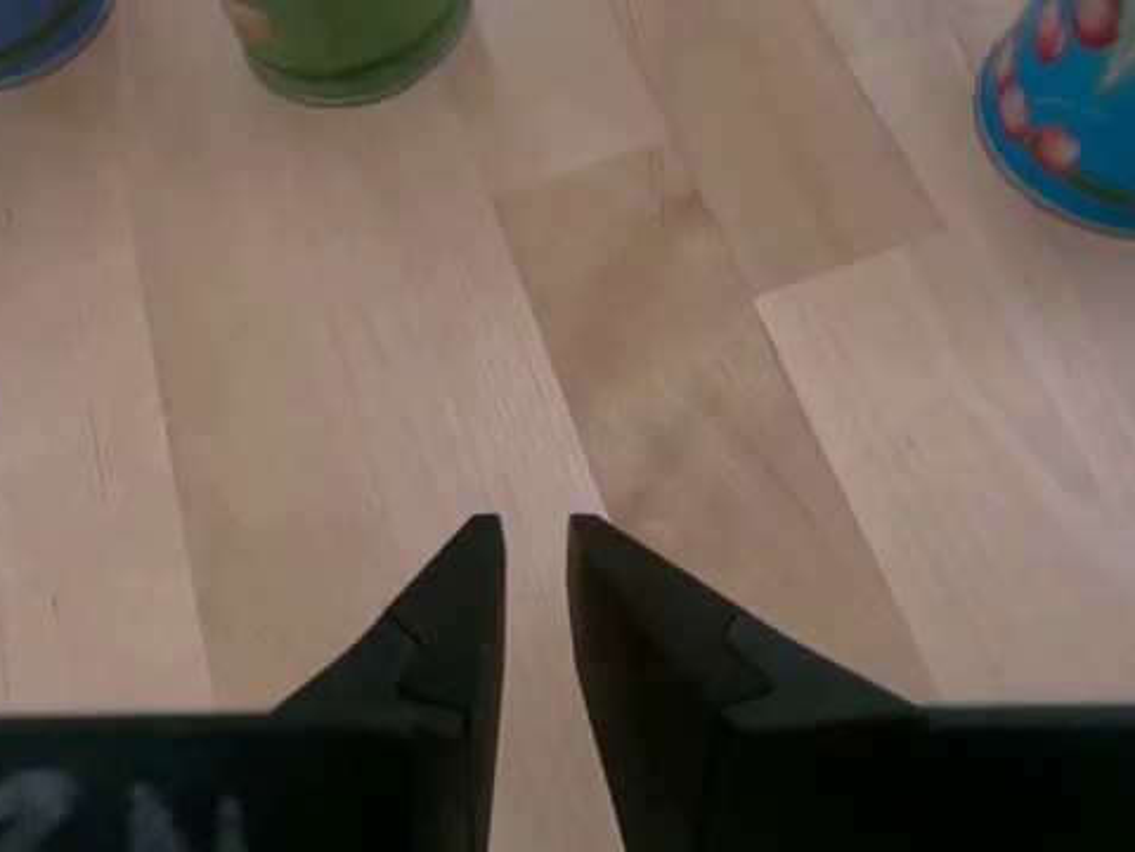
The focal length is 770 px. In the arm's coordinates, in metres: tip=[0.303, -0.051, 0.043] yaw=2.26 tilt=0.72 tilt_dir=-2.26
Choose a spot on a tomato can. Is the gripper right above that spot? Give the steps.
Tomato can: pixel (336, 50)
Where the gripper would land: (569, 603)
Gap right in the picture ≈ -0.053 m
Gap up in the picture ≈ 0.136 m
Picture right, in the arm's axes = (cos(yaw), sin(yaw)) = (cos(2.26), sin(2.26)) = (-0.636, 0.772)
Picture up, in the arm's axes = (-sin(yaw), cos(yaw)) = (-0.772, -0.636)
Move = gap right · picture right + gap up · picture up = -0.053 · (-0.636, 0.772) + 0.136 · (-0.772, -0.636) = (-0.071, -0.127) m
Target = tip + move = (0.303, -0.051) + (-0.071, -0.127) = (0.232, -0.178) m
Length of the move = √((-0.071)² + (-0.127)²) = 0.145 m
Lined up (within 0.02 m)? 0.145 ≥ 0.02, so no
